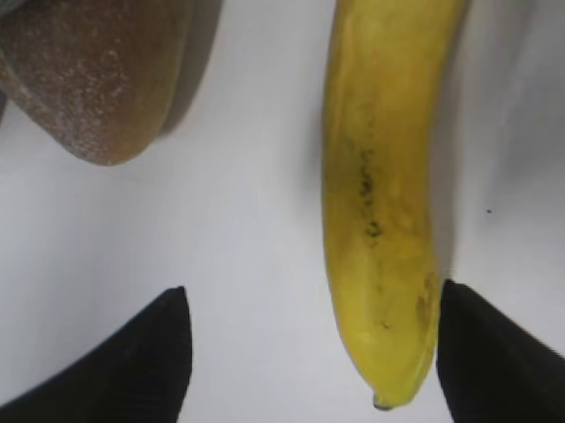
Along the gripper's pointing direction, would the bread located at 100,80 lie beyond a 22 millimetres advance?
yes
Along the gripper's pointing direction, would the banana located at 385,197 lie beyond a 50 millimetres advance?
no
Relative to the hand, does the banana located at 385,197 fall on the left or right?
right
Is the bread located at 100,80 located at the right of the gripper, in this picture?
no
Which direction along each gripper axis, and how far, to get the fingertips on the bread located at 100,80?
62 millimetres left, 51 millimetres up, 50 millimetres forward
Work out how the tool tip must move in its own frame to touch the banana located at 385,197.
21 millimetres right, 21 millimetres up, 28 millimetres forward
